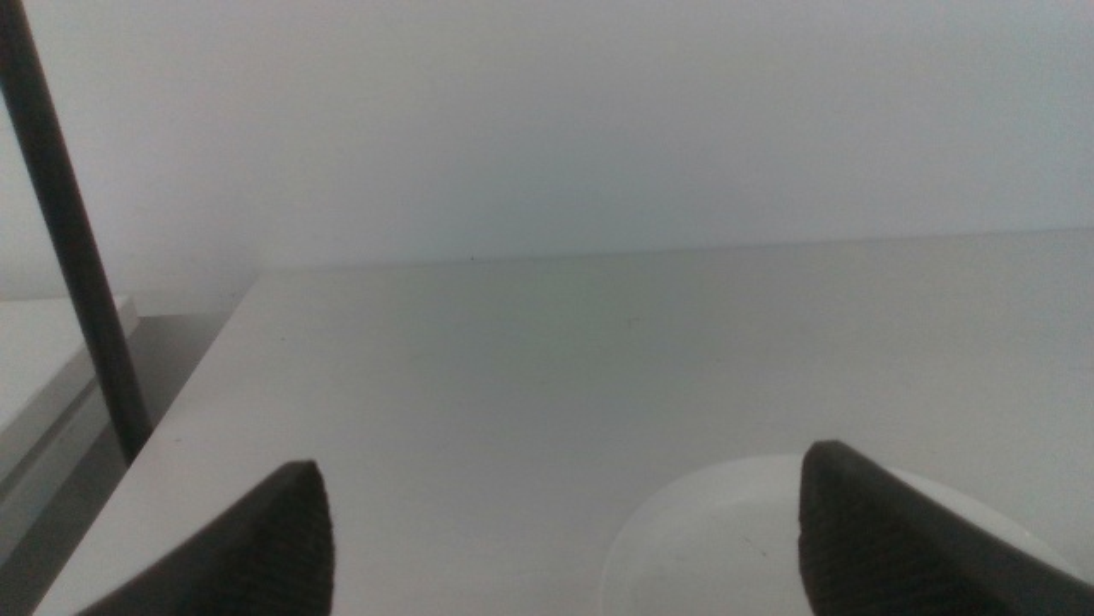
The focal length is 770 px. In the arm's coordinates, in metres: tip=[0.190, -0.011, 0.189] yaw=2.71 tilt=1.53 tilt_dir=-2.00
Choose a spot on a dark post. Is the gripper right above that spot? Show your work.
Dark post: pixel (70, 257)
Where the gripper would land: below the image
Offset right in the image ≈ -0.247 m
Offset up in the image ≈ 0.278 m
Image right, in the arm's axes = (cos(yaw), sin(yaw)) = (cos(2.71), sin(2.71)) = (-0.908, 0.418)
Image up, in the arm's axes = (-sin(yaw), cos(yaw)) = (-0.418, -0.908)
Move = offset right × image right + offset up × image up = -0.247 × (-0.908, 0.418) + 0.278 × (-0.418, -0.908) = (0.108, -0.356) m
Goal = tip + move = (0.190, -0.011) + (0.108, -0.356) = (0.298, -0.367) m
Distance to move = √(0.108² + (-0.356)²) = 0.372 m
Lined up (within 0.02 m)? 0.372 ≥ 0.02, so no
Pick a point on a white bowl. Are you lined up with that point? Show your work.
White bowl: pixel (751, 531)
Where the gripper would land: below the image
Offset right in the image ≈ 0.085 m
Offset up in the image ≈ 0.177 m
Image right, in the arm's axes = (cos(yaw), sin(yaw)) = (cos(2.71), sin(2.71)) = (-0.908, 0.418)
Image up, in the arm's axes = (-sin(yaw), cos(yaw)) = (-0.418, -0.908)
Move = offset right × image right + offset up × image up = 0.085 × (-0.908, 0.418) + 0.177 × (-0.418, -0.908) = (-0.151, -0.125) m
Goal = tip + move = (0.190, -0.011) + (-0.151, -0.125) = (0.039, -0.136) m
Distance to move = √((-0.151)² + (-0.125)²) = 0.196 m
Lined up (within 0.02 m)? 0.196 ≥ 0.02, so no
